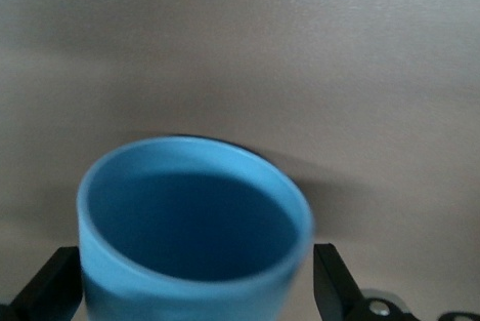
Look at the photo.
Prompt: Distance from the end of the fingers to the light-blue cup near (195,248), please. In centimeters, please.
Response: 1.5 centimeters.

